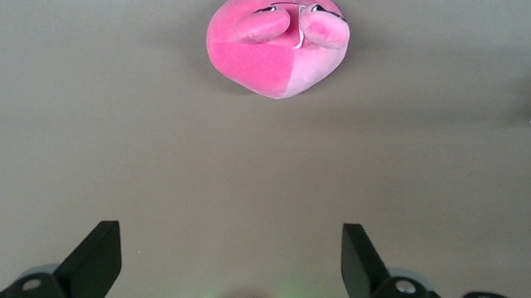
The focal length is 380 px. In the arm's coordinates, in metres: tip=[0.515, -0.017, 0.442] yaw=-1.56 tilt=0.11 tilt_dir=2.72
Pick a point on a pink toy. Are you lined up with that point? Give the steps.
Pink toy: at (277, 38)
Going straight down, the gripper lands at: (261, 93)
Gap right in the picture ≈ 0.024 m
Gap up in the picture ≈ 0.086 m
Picture right, in the arm's axes = (cos(yaw), sin(yaw)) = (cos(-1.56), sin(-1.56)) = (0.011, -1.000)
Picture up, in the arm's axes = (-sin(yaw), cos(yaw)) = (1.000, 0.011)
Move = gap right × picture right + gap up × picture up = 0.024 × (0.011, -1.000) + 0.086 × (1.000, 0.011) = (0.086, -0.023) m
Goal = tip + move = (0.515, -0.017) + (0.086, -0.023) = (0.601, -0.040) m
Length of the move = √(0.086² + (-0.023)²) = 0.089 m
Lined up (within 0.02 m)? 0.089 ≥ 0.02, so no
